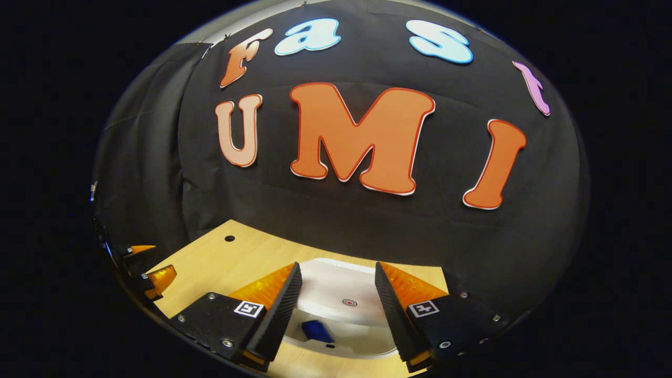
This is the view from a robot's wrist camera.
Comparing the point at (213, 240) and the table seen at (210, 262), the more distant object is the point at (213, 240).
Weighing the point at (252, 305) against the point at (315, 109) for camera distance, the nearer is the point at (252, 305).
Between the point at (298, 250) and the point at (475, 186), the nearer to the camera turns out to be the point at (475, 186).
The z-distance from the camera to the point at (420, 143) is 13.2 inches.
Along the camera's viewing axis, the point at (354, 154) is 15.3 inches out.
